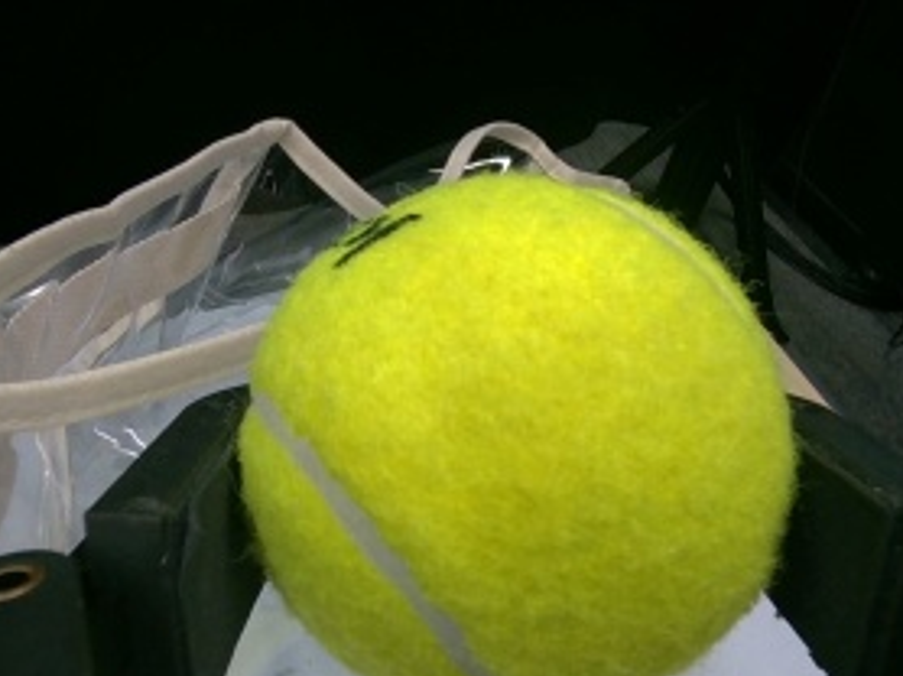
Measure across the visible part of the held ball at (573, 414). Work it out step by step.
Actual span: about 5.9 cm
Opposite edges: (283, 593), (748, 307)
Span in the image = sqrt((748 - 283)^2 + (593 - 307)^2) = 546 px
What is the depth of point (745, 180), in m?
1.359
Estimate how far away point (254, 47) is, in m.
1.138
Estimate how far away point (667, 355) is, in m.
0.068
